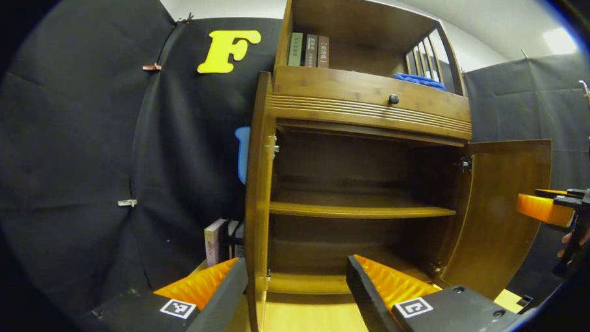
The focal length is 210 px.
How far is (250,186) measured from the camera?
0.177 meters

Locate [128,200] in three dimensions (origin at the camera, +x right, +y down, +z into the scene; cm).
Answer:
(-73.6, 17.7, 69.0)

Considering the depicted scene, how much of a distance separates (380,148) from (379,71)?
416mm

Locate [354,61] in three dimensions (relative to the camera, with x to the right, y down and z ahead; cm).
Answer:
(27.2, -54.1, 81.1)

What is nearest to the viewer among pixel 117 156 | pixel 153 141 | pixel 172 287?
pixel 172 287

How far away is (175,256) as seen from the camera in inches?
33.93

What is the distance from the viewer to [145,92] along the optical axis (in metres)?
0.745

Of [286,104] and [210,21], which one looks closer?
[286,104]

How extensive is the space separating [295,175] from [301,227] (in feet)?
0.799

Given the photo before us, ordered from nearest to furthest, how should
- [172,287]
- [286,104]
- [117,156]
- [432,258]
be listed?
1. [172,287]
2. [286,104]
3. [432,258]
4. [117,156]

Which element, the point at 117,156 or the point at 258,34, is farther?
the point at 258,34

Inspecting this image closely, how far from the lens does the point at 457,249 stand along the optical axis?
0.406 meters

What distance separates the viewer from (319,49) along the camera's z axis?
0.660 metres

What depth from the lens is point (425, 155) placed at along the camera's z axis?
0.670 meters

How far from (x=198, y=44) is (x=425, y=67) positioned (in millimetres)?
1106

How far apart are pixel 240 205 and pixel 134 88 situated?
0.798 metres

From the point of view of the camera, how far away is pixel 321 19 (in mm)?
640

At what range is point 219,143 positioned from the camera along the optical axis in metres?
0.862

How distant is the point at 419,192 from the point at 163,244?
120.8 centimetres

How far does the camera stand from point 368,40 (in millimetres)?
746

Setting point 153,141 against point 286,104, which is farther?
point 153,141

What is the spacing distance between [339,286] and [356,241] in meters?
0.316

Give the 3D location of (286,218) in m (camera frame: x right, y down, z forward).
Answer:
(-0.036, 0.243, 0.819)
